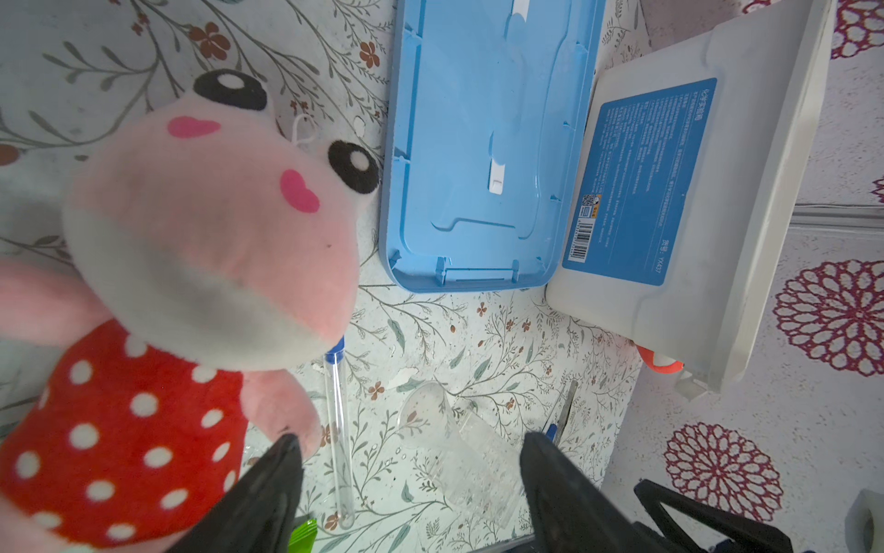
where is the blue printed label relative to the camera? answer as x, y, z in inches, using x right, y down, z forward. 9.4, -5.5, 12.3
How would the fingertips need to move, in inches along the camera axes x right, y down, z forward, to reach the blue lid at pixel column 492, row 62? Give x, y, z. 2.6, -8.6, 6.5
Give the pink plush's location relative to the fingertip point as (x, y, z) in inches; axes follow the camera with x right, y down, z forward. -2.5, -2.6, 0.1
